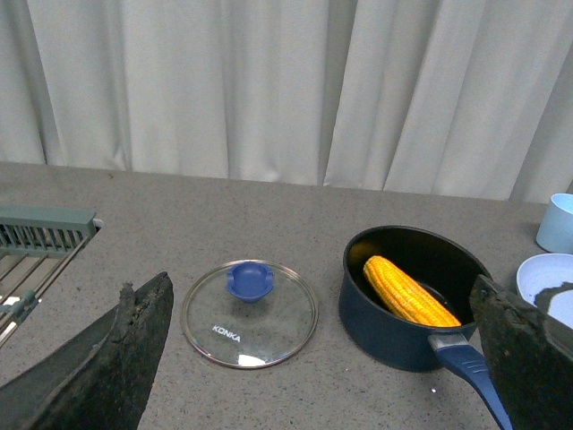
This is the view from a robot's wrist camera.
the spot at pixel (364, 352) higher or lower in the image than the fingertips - lower
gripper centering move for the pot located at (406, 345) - right 114 mm / down 225 mm
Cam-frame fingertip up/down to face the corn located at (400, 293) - down
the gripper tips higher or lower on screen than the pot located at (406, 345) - higher
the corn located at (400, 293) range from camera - 405 mm
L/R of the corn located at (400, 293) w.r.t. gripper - right
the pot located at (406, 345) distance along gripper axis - 173 mm
